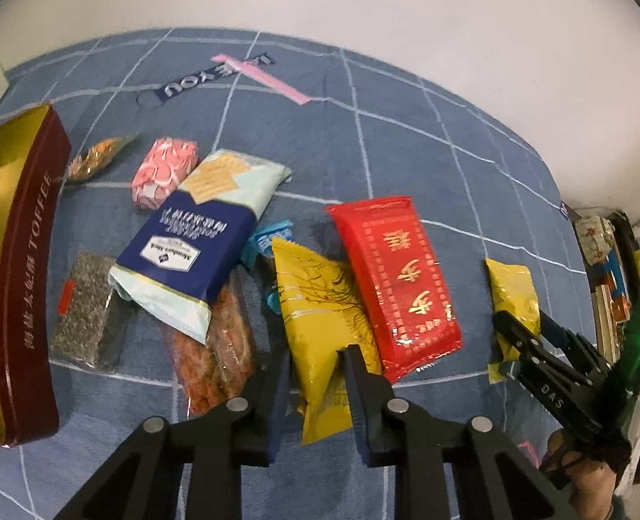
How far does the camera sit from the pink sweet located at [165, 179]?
In this image, the depth of the pink sweet located at [165, 179] is roughly 14.2 centimetres.

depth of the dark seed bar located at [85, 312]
In camera coordinates, the dark seed bar located at [85, 312] has a depth of 10.0 centimetres.

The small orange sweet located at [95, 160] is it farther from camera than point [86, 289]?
Yep.

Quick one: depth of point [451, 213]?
Along the camera's viewing axis, point [451, 213] is 23.8 centimetres out.

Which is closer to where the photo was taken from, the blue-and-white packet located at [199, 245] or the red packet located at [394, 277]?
Of the blue-and-white packet located at [199, 245] and the red packet located at [394, 277], the lower depth value goes to the blue-and-white packet.

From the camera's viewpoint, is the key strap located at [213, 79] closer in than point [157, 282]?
Nope.

